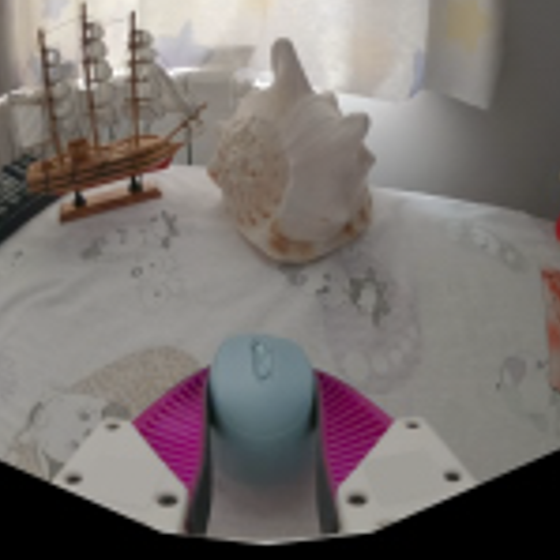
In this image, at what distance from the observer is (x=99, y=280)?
26.2 centimetres

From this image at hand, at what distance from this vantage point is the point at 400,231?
1.180 feet

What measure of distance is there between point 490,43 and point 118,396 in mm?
687

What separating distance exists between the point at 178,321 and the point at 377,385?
0.155 metres

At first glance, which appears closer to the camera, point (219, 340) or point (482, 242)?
point (219, 340)

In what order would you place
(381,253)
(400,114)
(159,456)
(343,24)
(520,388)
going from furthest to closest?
(400,114)
(343,24)
(381,253)
(520,388)
(159,456)

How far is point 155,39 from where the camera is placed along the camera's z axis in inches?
16.04

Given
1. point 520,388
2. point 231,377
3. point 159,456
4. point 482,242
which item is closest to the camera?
point 159,456

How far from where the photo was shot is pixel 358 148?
0.253 m

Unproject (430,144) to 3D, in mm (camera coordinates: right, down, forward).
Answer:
(314, -270, 585)

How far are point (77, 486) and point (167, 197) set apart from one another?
353mm

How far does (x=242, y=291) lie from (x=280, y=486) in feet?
0.524

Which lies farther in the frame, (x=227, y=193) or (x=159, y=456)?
(x=227, y=193)

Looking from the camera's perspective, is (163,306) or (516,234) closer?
(163,306)

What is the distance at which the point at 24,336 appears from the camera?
0.204 meters

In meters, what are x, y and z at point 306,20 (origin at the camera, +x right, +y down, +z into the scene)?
(0.046, -0.396, 0.389)

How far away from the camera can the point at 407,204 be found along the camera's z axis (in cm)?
40.8

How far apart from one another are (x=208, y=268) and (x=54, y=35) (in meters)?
0.693

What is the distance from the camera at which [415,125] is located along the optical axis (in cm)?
56.4

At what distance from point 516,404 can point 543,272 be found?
0.224 meters

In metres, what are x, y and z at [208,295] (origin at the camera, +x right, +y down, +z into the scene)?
(-0.058, 0.013, 0.266)

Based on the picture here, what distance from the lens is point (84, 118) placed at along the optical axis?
259 mm

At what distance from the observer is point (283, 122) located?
0.872 ft
